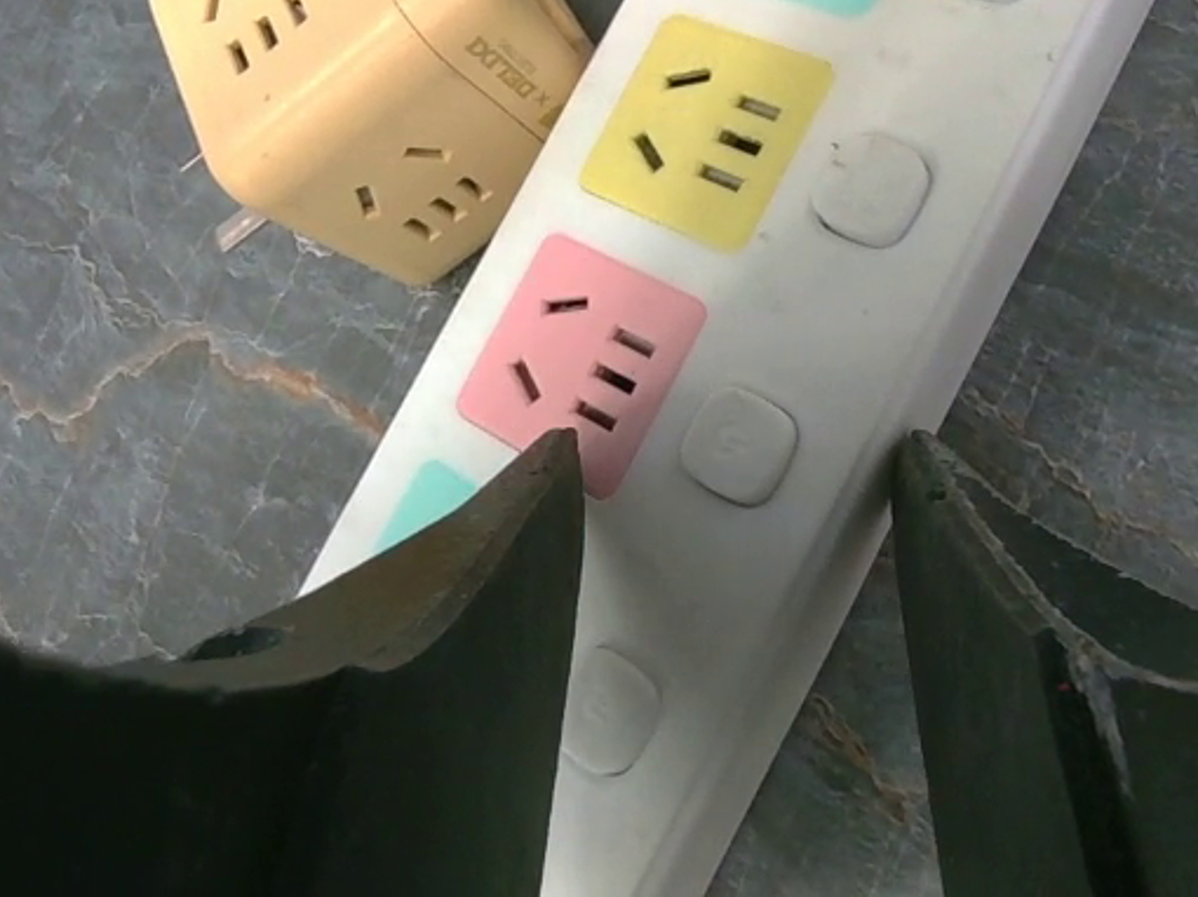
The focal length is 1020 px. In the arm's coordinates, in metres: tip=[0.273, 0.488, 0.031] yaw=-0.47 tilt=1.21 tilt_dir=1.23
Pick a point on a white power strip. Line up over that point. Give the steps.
White power strip: pixel (828, 308)
Where the gripper would land: (740, 450)
Gap right in the image ≈ 0.015 m
Gap up in the image ≈ 0.019 m
Image right, in the arm's axes = (cos(yaw), sin(yaw)) = (cos(-0.47), sin(-0.47)) = (0.892, -0.453)
Image up, in the arm's axes = (-sin(yaw), cos(yaw)) = (0.453, 0.892)
Move = gap right × image right + gap up × image up = 0.015 × (0.892, -0.453) + 0.019 × (0.453, 0.892) = (0.022, 0.010) m
Target = tip + move = (0.273, 0.488) + (0.022, 0.010) = (0.295, 0.498) m
Length of the move = √(0.022² + 0.010²) = 0.024 m
Lined up before moving (within 0.02 m)? 0.024 ≥ 0.02, so no
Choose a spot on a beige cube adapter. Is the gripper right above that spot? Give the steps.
Beige cube adapter: pixel (372, 34)
Where the gripper would land: (740, 450)
Gap right in the image ≈ -0.050 m
Gap up in the image ≈ 0.062 m
Image right, in the arm's axes = (cos(yaw), sin(yaw)) = (cos(-0.47), sin(-0.47)) = (0.892, -0.453)
Image up, in the arm's axes = (-sin(yaw), cos(yaw)) = (0.453, 0.892)
Move = gap right × image right + gap up × image up = -0.050 × (0.892, -0.453) + 0.062 × (0.453, 0.892) = (-0.017, 0.078) m
Target = tip + move = (0.273, 0.488) + (-0.017, 0.078) = (0.256, 0.566) m
Length of the move = √((-0.017)² + 0.078²) = 0.080 m
Lined up (within 0.02 m)? 0.080 ≥ 0.02, so no
